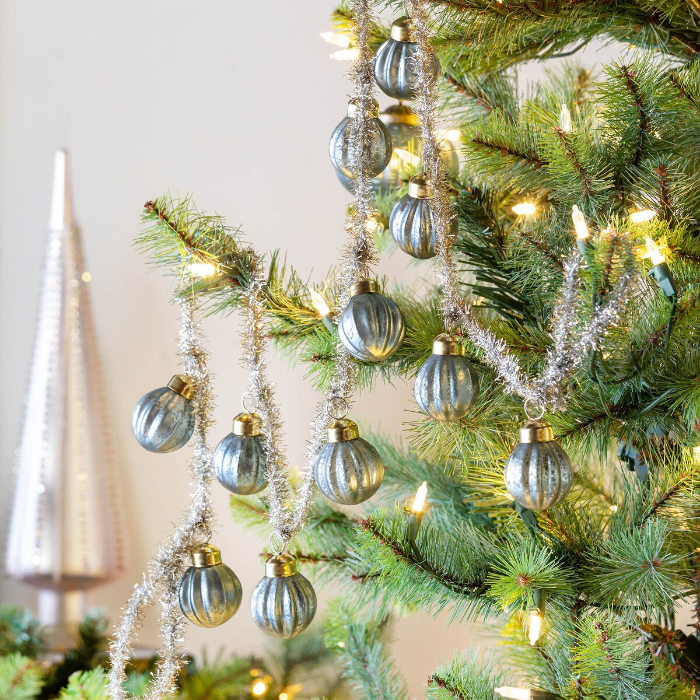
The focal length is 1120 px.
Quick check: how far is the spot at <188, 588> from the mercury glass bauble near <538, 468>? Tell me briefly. 0.250 m or so.
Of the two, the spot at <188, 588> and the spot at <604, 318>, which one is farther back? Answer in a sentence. The spot at <188, 588> is farther.
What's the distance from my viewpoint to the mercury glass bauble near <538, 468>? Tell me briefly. Looks like 0.623 m.
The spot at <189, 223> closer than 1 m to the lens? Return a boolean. true
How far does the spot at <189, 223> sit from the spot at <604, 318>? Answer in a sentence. They're about 0.268 m apart.
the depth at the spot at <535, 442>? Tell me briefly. 0.628 m, roughly.
